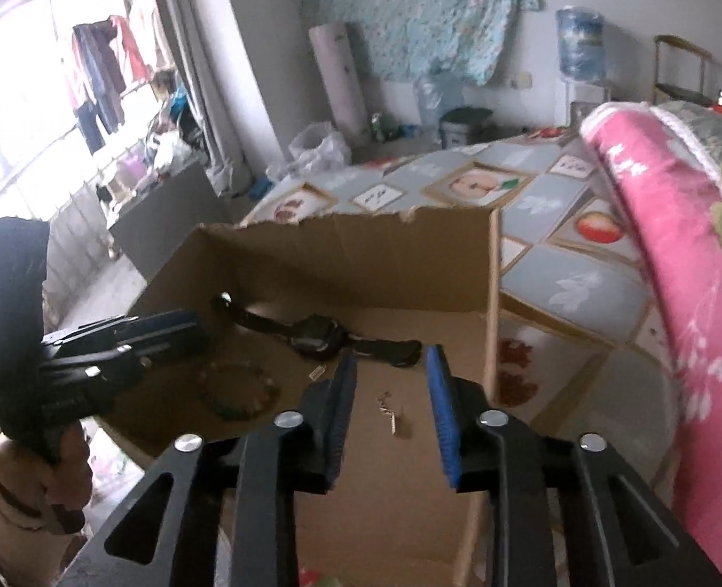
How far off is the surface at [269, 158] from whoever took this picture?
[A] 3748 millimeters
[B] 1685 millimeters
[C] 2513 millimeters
B
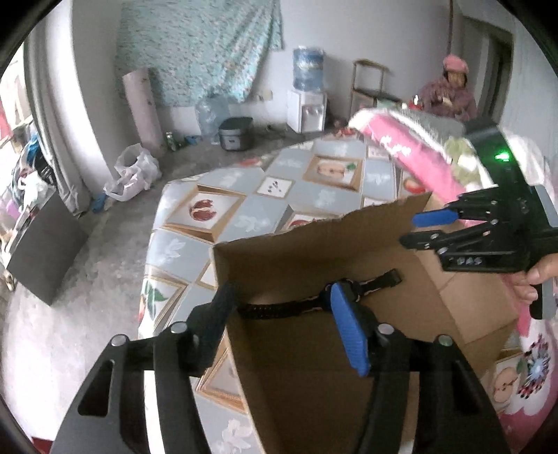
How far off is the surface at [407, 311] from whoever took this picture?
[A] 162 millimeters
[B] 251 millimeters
B
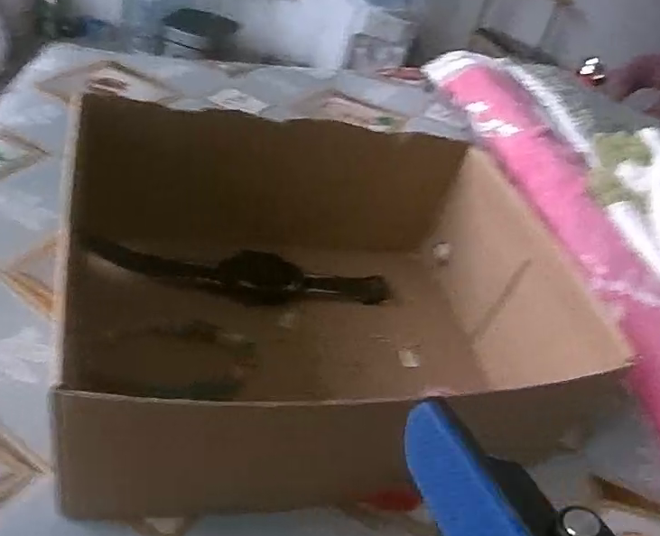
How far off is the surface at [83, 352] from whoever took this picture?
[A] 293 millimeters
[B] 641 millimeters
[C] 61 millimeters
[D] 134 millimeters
A
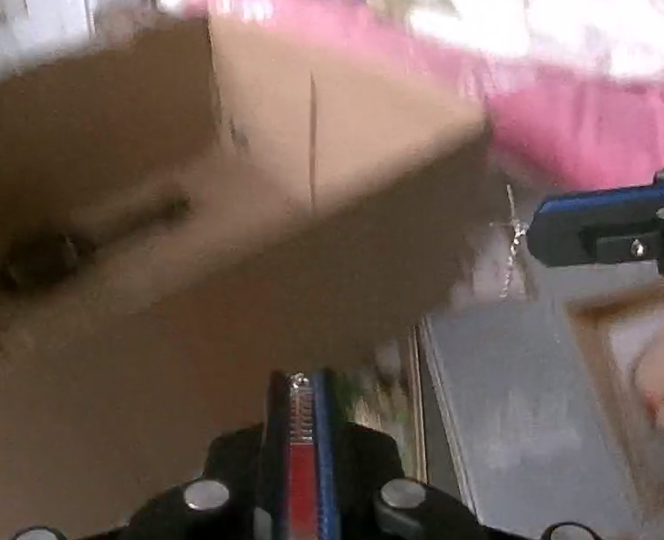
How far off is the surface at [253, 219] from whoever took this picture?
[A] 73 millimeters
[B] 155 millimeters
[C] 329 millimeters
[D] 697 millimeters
C
